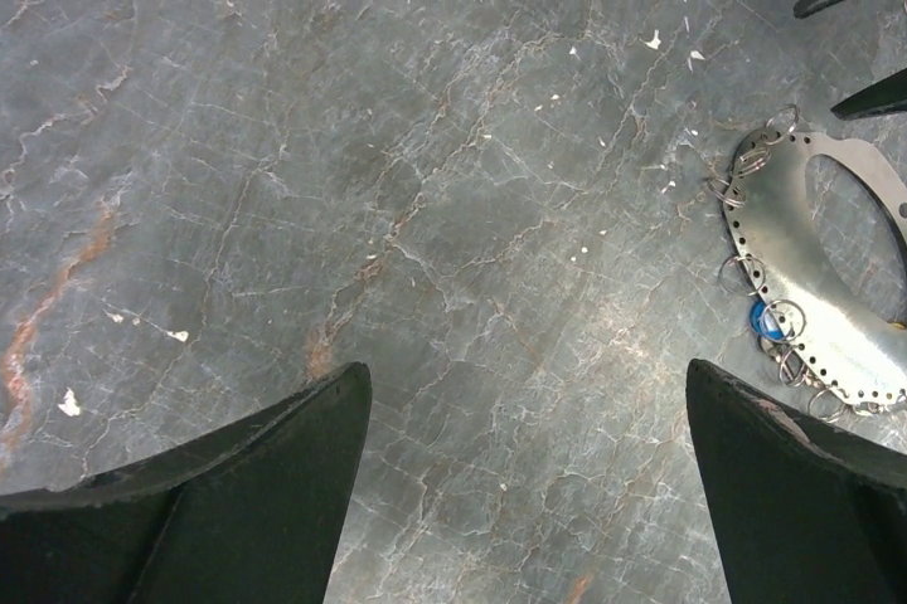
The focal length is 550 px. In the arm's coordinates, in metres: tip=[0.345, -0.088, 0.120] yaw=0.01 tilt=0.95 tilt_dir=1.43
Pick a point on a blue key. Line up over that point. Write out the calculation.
Blue key: at (765, 324)
Where the gripper would land: (479, 355)
Error right in the image ≈ 0.156 m
Error up in the image ≈ 0.013 m
Image right, in the arm's axes = (cos(yaw), sin(yaw)) = (cos(0.01), sin(0.01)) = (1.000, 0.010)
Image up, in the arm's axes = (-sin(yaw), cos(yaw)) = (-0.010, 1.000)
Move = error right × image right + error up × image up = 0.156 × (1.000, 0.010) + 0.013 × (-0.010, 1.000) = (0.156, 0.015) m
New position = tip + move = (0.345, -0.088) + (0.156, 0.015) = (0.501, -0.073) m
Distance to move = √(0.156² + 0.015²) = 0.157 m
Lined up before the move (within 0.02 m)? 0.157 ≥ 0.02, so no
